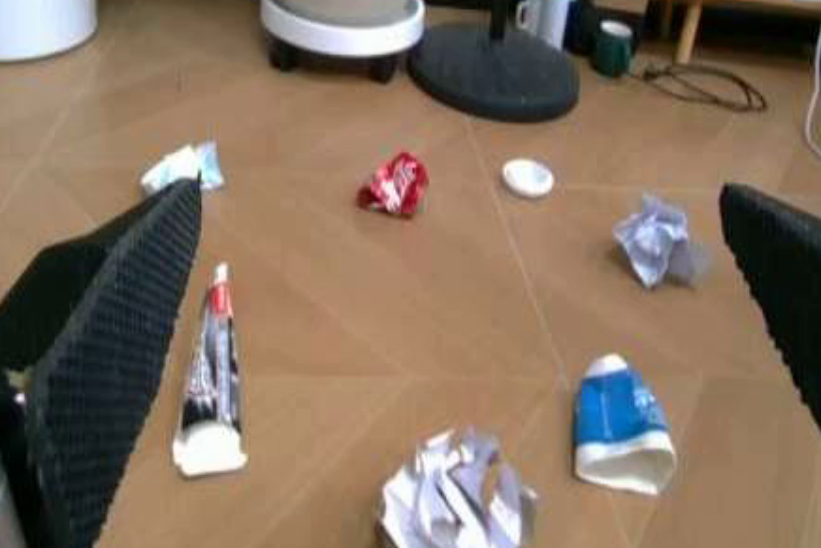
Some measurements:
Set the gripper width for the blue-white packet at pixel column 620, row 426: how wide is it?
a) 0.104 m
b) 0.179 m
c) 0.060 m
a)

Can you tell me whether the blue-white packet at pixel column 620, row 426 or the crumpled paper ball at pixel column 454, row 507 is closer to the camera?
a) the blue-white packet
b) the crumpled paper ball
b)

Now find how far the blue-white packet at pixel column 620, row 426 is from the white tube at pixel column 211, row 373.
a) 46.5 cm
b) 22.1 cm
a)

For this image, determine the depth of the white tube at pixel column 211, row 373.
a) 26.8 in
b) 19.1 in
a)

